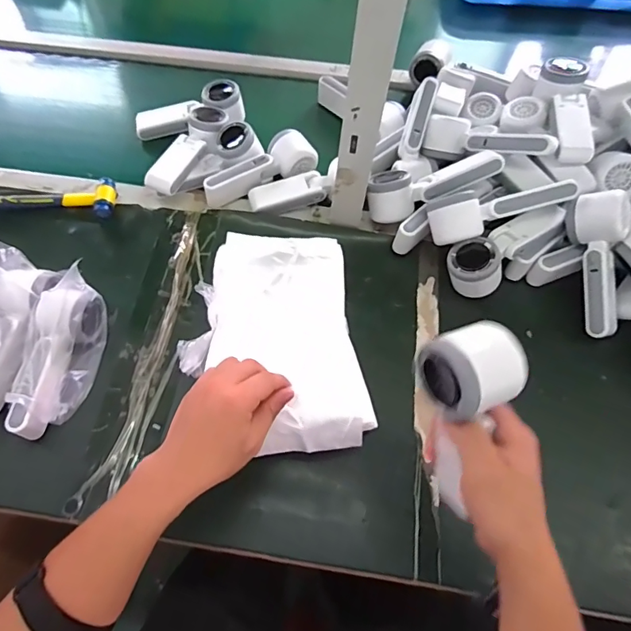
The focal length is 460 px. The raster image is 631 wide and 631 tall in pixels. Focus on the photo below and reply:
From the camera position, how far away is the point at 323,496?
462 millimetres

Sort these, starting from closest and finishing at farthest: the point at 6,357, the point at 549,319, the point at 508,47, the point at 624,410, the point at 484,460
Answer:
1. the point at 484,460
2. the point at 6,357
3. the point at 624,410
4. the point at 549,319
5. the point at 508,47

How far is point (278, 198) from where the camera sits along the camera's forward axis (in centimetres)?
62.4

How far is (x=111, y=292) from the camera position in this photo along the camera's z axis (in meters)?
0.558

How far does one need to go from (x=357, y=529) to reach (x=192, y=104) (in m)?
0.648

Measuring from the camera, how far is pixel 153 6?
5.252 feet

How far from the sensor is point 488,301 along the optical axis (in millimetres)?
612

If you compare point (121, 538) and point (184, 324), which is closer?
point (121, 538)

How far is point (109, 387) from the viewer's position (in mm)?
505

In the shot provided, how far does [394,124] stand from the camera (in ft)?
2.263

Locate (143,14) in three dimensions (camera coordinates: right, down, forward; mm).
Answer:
(-614, -1073, 1623)

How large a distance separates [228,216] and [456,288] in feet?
1.027

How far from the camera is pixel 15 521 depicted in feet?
1.882

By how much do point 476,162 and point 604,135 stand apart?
0.230 metres

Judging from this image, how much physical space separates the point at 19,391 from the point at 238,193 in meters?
0.370

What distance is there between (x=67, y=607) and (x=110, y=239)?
0.434m

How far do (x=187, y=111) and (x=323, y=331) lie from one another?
0.449 meters

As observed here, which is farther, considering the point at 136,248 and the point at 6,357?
the point at 136,248

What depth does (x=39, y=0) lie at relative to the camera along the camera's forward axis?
44.22 inches

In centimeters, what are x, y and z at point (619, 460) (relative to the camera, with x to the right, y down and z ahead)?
(33.0, 15.9, 51.8)

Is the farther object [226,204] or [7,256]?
[226,204]

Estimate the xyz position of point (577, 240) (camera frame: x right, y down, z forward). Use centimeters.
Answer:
(30.9, -8.8, 56.4)

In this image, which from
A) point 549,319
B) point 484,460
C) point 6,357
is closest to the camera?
point 484,460
